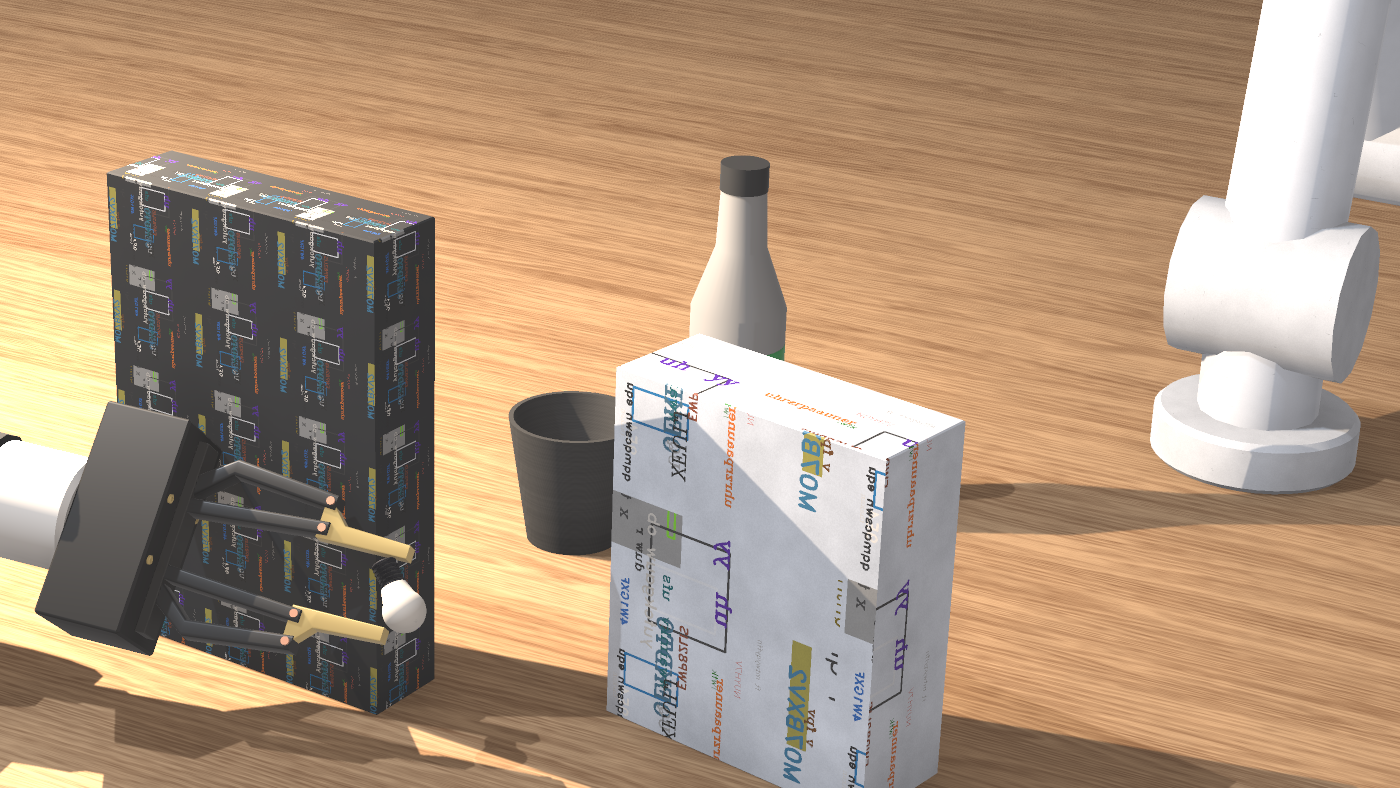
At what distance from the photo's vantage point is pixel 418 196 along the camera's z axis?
233.5 centimetres

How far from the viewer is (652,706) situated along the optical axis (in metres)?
1.499

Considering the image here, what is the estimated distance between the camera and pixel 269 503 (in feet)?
4.935

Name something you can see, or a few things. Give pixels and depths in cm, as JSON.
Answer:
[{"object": "box", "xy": [781, 566], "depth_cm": 141.0}]

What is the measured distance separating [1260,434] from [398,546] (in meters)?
0.657

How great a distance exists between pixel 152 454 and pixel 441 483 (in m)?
0.360

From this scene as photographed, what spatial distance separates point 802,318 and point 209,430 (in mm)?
687

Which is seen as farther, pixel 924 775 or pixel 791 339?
pixel 791 339

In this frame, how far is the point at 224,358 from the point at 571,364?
533mm

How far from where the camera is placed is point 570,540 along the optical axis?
169.9cm

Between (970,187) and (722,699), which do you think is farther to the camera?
(970,187)

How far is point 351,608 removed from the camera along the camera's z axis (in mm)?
1495

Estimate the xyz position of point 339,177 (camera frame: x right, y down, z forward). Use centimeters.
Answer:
(-30.8, -18.5, 237.4)

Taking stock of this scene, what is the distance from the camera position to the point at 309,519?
1454 millimetres

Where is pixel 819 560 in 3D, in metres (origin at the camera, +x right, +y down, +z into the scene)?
(0.060, 0.084, 1.393)

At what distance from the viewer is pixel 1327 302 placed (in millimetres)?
1777

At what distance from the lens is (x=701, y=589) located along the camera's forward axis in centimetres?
145.1
